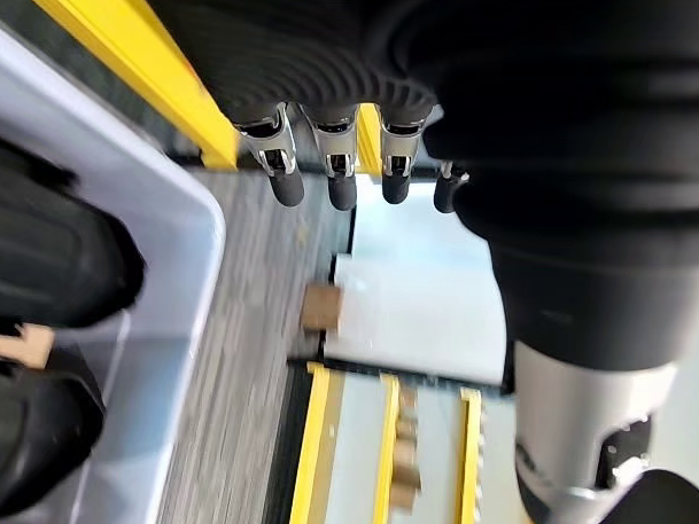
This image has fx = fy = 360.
(1) Can you tell how far the surface at (36, 100) is from the camera?
[A] 1.040 m [B] 0.513 m [C] 0.253 m
Solution: C
(2) How far is the surface at (339, 162) from where the picture was taken?
[A] 0.276 m [B] 0.164 m
Solution: B
(3) Estimate depth: the surface at (684, 107).
[A] 0.079 m [B] 0.042 m
Solution: B
